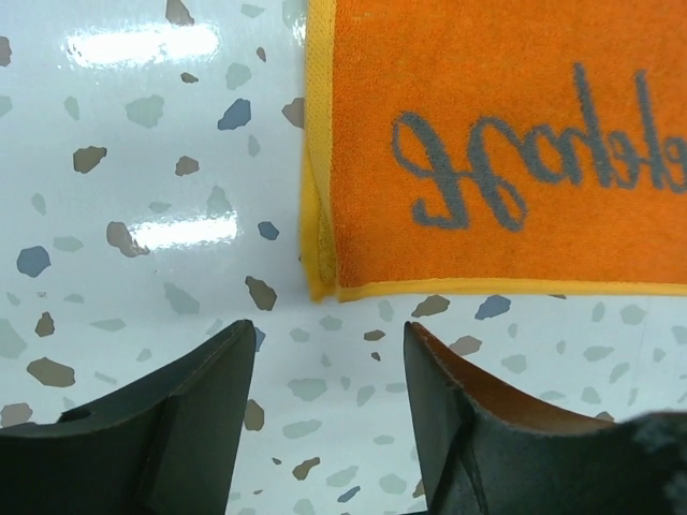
Measure how far the surface at column 545, row 171 and the surface at column 324, row 422 are from each other. Use inches. Round it.

Roughly 7 inches.

Judging from the image, how far is the surface at column 160, row 83 from the surface at column 477, row 300? Use inches. Round it.

Roughly 7 inches.

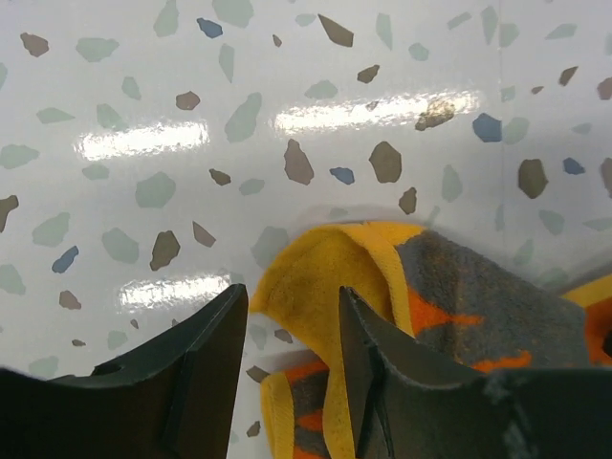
Measure how far the surface at column 275, row 328 and the surface at column 32, row 173 are from each other. Use inches. Round it.

Roughly 5 inches.

Judging from the image, how far is the surface at column 452, row 269 from the surface at column 142, row 163? Use inches. Round it.

Roughly 6 inches.

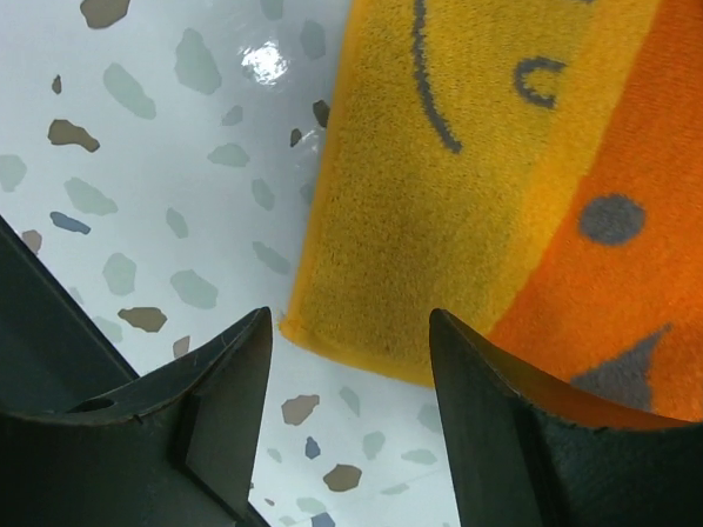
Measure how far the surface at column 152, row 304 and the surface at column 181, row 385 are from each other. Use inches. Round it.

Roughly 4 inches.

Judging from the image, how far is the surface at column 376, row 294 from the surface at column 682, row 253? Use inches. Round it.

Roughly 4 inches.

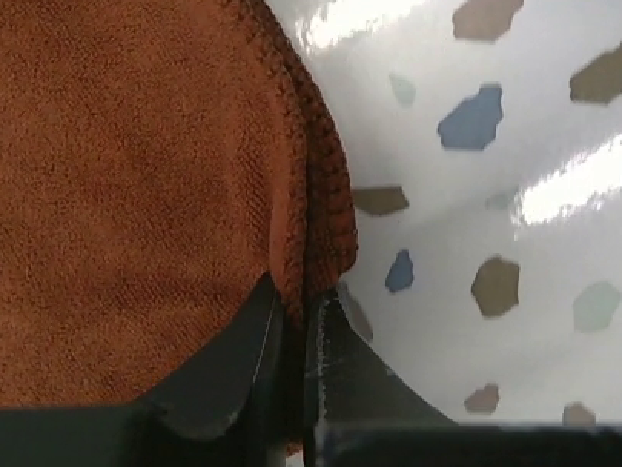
Measure how far the surface at column 486, row 306 and the surface at column 263, row 111 are from each other. Use inches. Round it.

Roughly 3 inches.

Judging from the image, how far is the surface at column 220, row 343 from the surface at column 232, row 274? Use inches. Round it.

Roughly 2 inches.

